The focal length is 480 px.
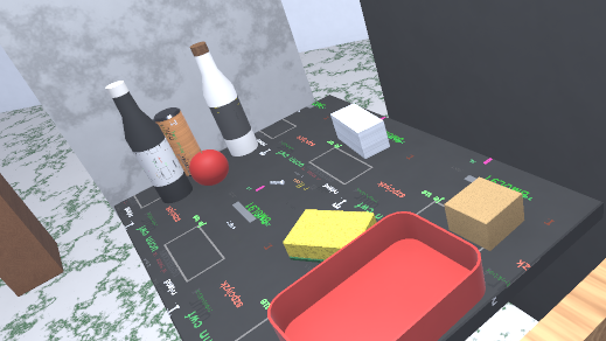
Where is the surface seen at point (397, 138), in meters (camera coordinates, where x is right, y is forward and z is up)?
(0.179, 0.900, 0.061)

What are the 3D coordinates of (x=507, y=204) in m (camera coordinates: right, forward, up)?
(0.257, 0.579, -0.044)

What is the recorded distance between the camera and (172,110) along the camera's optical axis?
985 mm

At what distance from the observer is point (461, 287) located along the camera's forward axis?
50.4 cm

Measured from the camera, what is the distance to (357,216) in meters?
0.681

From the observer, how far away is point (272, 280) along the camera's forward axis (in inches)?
26.86

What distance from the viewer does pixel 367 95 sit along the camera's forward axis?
8.609 ft

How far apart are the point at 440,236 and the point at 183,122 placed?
58.9cm

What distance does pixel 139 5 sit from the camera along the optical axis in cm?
104.7

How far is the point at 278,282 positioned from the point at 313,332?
0.116 m

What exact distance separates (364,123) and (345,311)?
1.271 feet

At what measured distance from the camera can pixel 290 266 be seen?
0.694 metres

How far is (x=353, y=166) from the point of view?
86.6 cm

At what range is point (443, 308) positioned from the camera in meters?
0.497

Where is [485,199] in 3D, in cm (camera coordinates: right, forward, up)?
(23.7, 60.3, -3.7)

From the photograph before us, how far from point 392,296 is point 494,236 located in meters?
0.149

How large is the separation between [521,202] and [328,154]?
16.33 inches
